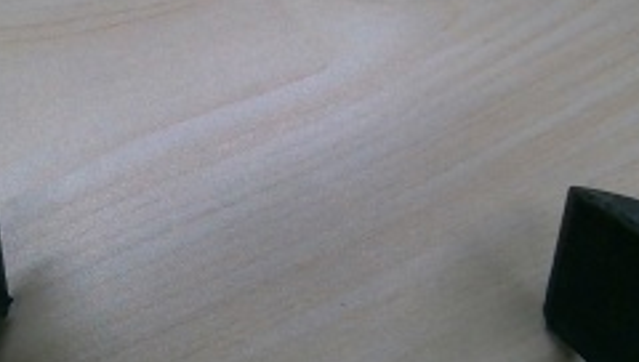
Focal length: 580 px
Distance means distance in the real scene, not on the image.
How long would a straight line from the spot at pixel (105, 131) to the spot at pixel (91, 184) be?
12 millimetres
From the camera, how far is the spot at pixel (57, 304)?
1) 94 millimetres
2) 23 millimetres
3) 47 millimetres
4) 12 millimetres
1) 94 millimetres
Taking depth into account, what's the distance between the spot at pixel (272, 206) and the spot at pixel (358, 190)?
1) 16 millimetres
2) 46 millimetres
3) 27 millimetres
1) 16 millimetres
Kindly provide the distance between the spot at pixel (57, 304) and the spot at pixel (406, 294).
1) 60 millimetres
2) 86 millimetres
1) 60 millimetres
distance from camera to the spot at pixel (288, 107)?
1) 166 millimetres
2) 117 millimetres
2) 117 millimetres
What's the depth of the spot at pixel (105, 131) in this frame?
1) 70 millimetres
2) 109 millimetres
2) 109 millimetres
